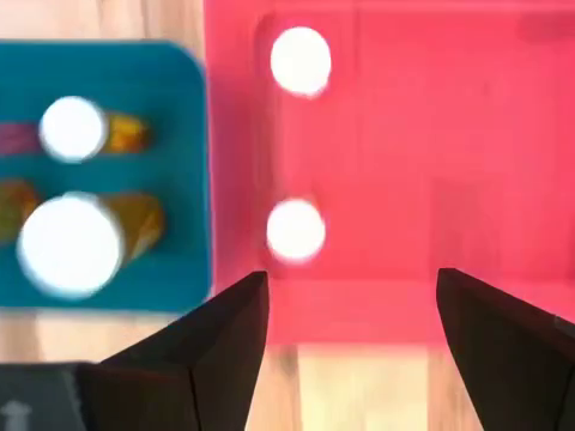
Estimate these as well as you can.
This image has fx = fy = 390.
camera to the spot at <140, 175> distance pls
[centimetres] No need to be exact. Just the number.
25
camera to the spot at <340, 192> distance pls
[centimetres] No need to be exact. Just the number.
24
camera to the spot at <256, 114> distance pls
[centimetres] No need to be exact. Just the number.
24
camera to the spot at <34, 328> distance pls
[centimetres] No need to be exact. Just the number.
27
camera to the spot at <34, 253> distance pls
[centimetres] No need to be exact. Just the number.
18
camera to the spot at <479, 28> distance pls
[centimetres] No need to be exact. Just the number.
22
